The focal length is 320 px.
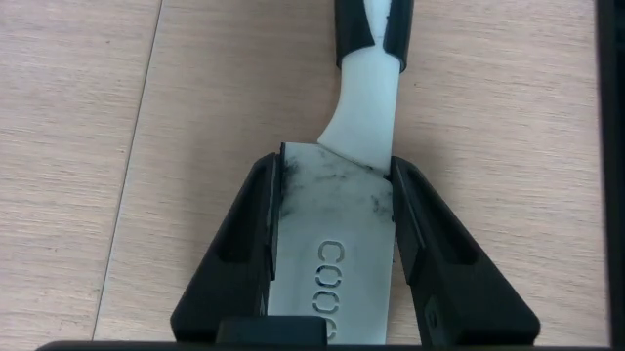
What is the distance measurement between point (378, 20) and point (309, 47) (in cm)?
3.7

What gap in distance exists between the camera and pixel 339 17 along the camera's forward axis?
5.81 inches

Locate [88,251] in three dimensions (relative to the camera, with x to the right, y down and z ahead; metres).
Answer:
(-0.104, 0.036, 0.148)

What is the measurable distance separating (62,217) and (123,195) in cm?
2.9

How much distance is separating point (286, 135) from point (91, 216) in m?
0.100

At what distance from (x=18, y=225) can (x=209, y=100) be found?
10.6 centimetres

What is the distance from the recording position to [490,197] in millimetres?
154

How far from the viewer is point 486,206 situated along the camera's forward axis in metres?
0.154

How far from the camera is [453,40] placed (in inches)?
6.19

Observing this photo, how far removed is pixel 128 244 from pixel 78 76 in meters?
0.086

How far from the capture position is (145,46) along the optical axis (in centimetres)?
15.6

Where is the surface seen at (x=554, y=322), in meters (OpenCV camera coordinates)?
(0.117, 0.071, 0.150)

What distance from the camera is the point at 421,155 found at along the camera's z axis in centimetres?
15.6

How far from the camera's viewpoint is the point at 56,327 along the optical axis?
149mm

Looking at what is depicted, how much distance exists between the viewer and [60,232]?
147 mm

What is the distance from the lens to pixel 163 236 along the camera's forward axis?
0.150 m

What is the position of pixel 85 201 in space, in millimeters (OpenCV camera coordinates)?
(-106, 13, 149)

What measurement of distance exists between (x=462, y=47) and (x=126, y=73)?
0.545 feet
